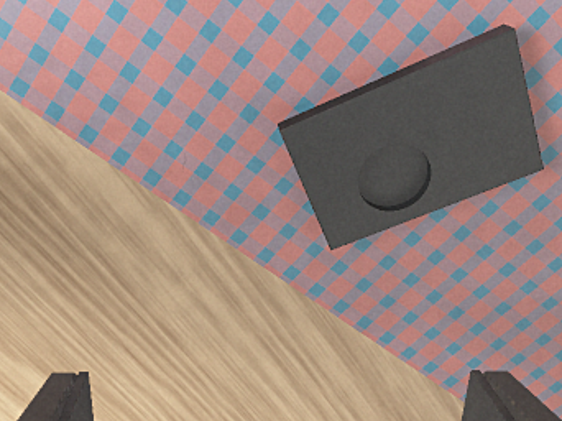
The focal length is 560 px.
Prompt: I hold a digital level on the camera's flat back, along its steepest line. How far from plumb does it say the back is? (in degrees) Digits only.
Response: 64

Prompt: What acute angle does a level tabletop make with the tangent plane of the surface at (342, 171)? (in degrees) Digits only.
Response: 0

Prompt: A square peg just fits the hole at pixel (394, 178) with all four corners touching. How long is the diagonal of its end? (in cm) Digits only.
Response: 2.3

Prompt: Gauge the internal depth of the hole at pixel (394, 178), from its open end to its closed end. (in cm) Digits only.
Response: 0.4

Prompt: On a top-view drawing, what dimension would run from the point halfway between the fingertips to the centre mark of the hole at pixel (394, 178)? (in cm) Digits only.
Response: 4.4

